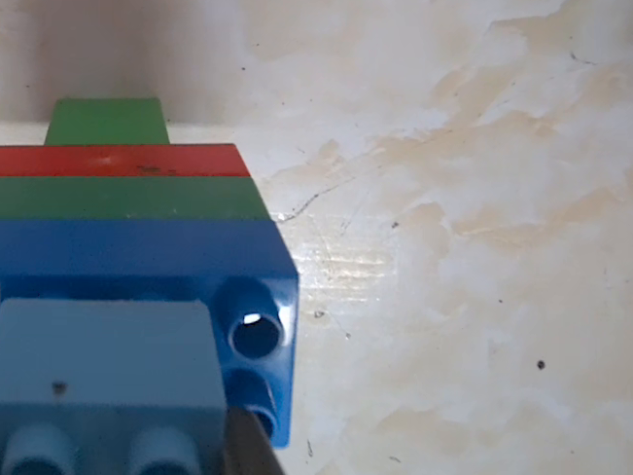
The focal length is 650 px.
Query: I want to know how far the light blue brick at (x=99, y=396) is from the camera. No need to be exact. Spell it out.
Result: eight centimetres
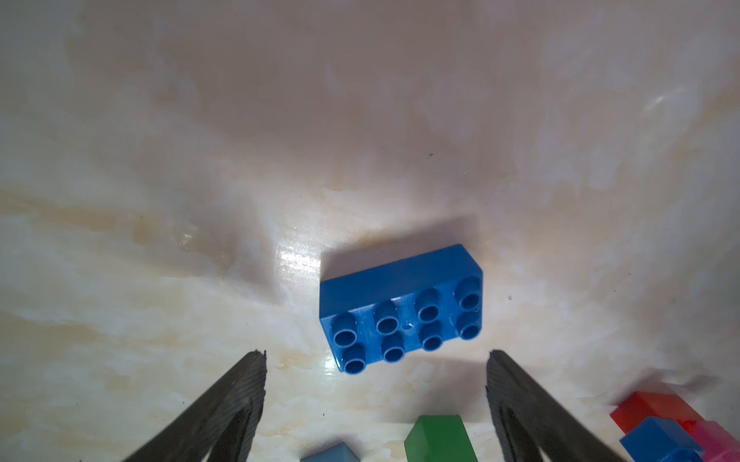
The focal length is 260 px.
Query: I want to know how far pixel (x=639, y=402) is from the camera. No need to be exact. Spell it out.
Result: twenty-one centimetres
